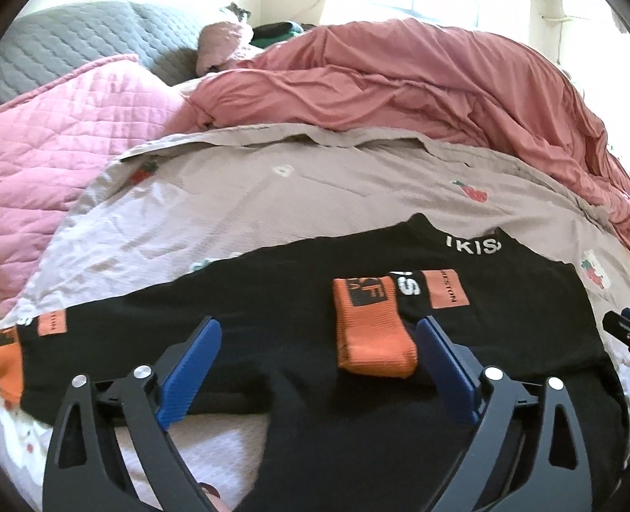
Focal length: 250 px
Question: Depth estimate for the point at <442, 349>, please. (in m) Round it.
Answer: Close to 0.08 m.

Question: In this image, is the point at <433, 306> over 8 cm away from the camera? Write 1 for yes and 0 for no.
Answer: 1

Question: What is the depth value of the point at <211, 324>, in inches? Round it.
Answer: I'd say 4 in.

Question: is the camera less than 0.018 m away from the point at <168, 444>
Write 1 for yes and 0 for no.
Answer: 0

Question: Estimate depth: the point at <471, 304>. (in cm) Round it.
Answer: I'd say 21 cm.

